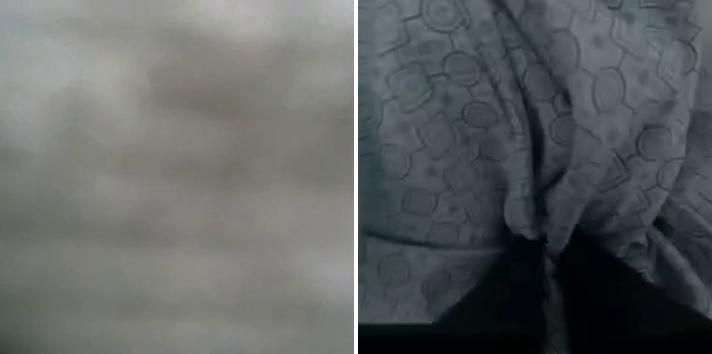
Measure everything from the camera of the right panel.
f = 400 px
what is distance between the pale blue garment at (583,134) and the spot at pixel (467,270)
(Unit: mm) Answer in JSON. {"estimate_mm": 46}
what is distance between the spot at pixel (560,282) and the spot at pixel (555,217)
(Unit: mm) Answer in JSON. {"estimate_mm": 15}
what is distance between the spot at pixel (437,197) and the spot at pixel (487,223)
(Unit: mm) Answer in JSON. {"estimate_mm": 15}
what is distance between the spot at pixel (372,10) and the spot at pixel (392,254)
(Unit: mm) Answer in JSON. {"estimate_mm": 64}
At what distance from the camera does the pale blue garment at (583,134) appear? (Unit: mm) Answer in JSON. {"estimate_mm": 90}
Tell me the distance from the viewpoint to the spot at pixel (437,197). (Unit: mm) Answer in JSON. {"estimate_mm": 102}
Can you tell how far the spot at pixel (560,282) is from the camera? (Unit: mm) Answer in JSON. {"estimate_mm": 91}
